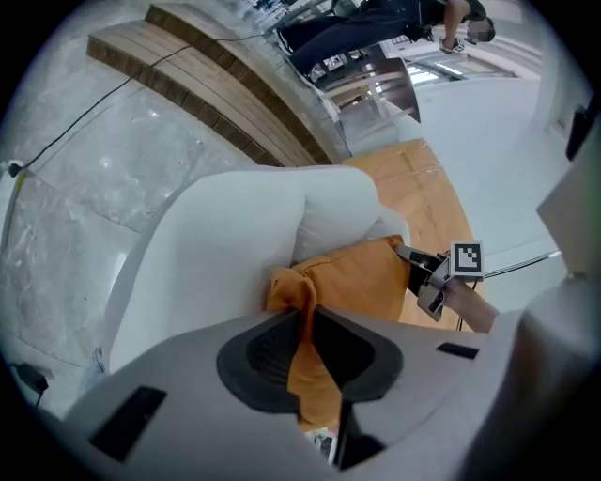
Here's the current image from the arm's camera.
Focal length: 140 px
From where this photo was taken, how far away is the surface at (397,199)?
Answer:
88.5 cm
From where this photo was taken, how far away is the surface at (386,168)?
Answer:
99.2 cm
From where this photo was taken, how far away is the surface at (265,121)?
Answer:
60.1 cm
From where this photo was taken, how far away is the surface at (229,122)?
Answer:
44.8 cm
